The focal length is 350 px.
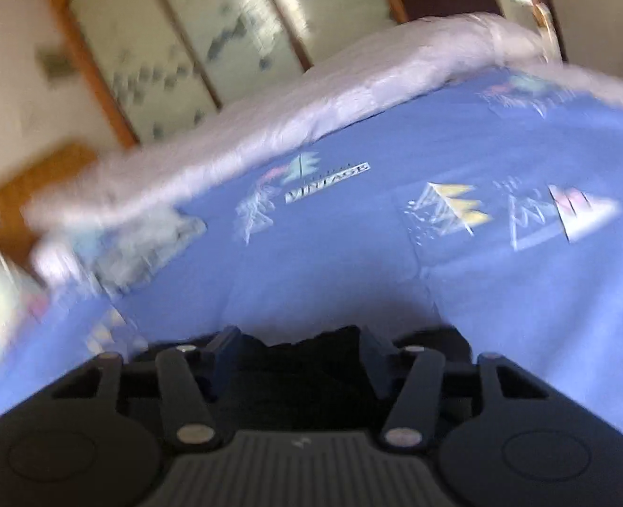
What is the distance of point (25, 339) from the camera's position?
72.7cm

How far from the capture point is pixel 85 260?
0.986 m

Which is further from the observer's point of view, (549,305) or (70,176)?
(70,176)

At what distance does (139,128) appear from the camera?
90.01 inches

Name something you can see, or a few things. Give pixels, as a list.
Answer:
- pants (306,357)

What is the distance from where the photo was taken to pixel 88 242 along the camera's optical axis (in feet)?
3.502

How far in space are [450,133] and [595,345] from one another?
0.528m

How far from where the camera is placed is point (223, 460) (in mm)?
50

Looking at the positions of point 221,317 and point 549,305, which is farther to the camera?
point 221,317

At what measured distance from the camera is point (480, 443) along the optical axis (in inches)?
2.03

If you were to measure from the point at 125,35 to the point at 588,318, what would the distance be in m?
2.790

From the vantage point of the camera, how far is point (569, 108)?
0.510 m

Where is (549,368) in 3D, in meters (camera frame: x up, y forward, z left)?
(-0.089, 0.218, -0.185)

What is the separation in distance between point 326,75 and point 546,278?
1.175 m

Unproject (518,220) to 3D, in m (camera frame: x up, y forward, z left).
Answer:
(0.039, 0.368, -0.247)

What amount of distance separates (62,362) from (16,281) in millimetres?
483

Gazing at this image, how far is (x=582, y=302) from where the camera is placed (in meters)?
0.244

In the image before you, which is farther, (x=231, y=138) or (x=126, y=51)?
(x=126, y=51)
